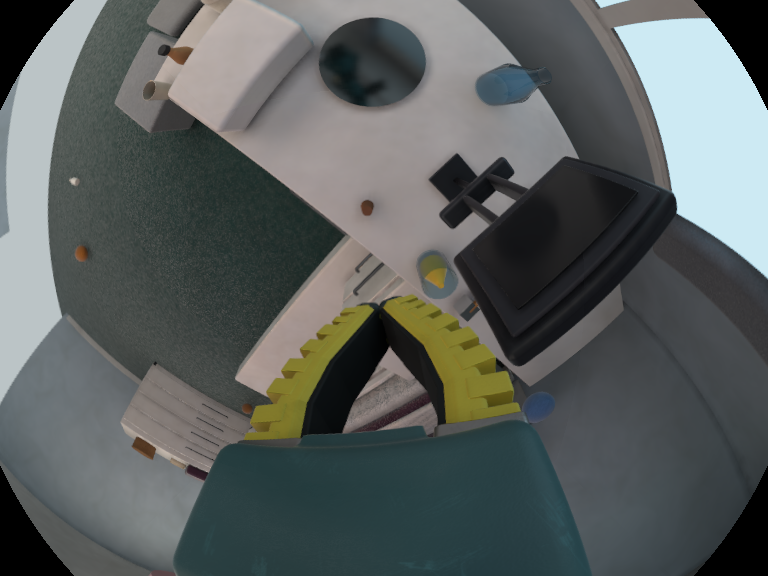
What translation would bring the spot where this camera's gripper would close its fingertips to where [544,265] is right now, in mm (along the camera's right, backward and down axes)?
(153, -70, -42)

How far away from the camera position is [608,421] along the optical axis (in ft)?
4.101

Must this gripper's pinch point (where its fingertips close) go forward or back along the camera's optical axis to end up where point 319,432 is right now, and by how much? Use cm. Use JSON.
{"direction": "back", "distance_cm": 6.6}

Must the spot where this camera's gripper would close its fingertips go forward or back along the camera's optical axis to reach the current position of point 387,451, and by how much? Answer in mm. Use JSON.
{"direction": "back", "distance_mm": 96}

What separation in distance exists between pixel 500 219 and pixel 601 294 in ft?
0.580

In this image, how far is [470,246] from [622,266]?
0.667 ft

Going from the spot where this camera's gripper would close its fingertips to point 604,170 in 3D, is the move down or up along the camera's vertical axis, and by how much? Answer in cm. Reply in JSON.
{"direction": "up", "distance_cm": 15.6}

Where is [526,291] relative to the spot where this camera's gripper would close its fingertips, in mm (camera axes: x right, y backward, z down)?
(132, -73, -17)

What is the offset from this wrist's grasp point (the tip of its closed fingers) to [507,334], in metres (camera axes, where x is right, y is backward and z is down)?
(0.114, -0.076, 0.023)

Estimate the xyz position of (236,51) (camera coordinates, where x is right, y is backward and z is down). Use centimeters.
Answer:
(-30.8, -30.1, -49.4)

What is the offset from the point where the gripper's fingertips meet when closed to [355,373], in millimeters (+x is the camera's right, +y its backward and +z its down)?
(-13, 30, 18)

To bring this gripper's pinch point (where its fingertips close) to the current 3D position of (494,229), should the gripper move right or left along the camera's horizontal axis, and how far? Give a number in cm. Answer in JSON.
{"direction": "right", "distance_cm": 14.2}

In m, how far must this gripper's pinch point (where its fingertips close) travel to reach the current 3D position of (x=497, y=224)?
0.250

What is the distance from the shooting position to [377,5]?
0.350 meters

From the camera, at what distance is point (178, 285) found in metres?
1.628

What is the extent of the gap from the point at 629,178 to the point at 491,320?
23.1 centimetres

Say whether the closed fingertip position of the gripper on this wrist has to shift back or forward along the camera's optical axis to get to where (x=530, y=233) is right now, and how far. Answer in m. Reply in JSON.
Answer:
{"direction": "forward", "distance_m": 0.107}

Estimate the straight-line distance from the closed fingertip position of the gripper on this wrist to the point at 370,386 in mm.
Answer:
1321

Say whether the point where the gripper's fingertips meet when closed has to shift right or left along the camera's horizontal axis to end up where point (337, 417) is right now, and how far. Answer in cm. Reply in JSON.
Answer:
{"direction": "left", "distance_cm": 1.9}

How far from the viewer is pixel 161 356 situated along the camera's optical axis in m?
2.111
